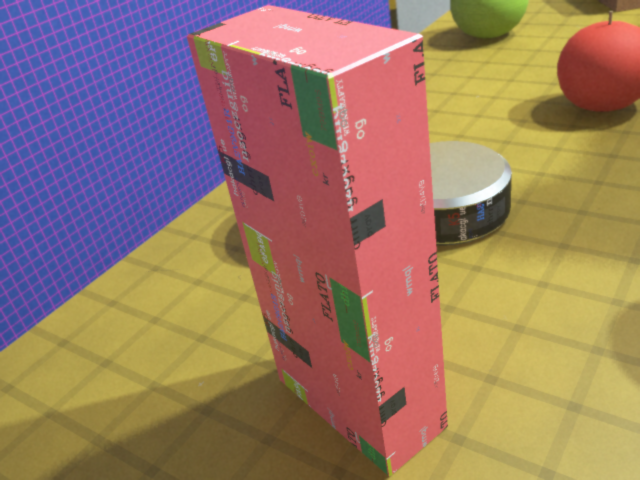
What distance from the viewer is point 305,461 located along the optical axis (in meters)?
0.296

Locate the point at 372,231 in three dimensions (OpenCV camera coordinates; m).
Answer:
(0.017, -0.003, 0.215)

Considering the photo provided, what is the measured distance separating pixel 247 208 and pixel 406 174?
0.258ft

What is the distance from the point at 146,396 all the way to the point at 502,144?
331 millimetres

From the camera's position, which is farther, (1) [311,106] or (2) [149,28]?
(2) [149,28]

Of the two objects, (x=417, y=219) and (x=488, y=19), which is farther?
(x=488, y=19)

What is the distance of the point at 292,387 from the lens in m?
0.328

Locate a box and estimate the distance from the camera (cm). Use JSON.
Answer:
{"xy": [335, 214], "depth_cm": 21.2}

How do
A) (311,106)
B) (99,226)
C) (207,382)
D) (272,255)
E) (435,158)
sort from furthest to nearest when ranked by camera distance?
1. (99,226)
2. (435,158)
3. (207,382)
4. (272,255)
5. (311,106)

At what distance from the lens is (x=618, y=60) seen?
48.4 cm

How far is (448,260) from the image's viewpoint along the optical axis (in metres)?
0.401

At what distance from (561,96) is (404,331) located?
1.308 feet

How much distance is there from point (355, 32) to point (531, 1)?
68.0 centimetres

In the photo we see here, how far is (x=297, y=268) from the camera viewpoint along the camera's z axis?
25.5cm

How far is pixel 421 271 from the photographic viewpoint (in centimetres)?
24.1

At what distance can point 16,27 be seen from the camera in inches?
20.89

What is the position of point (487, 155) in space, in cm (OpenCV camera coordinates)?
(11.2, -5.6, 43.0)

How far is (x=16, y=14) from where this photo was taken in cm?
52.8
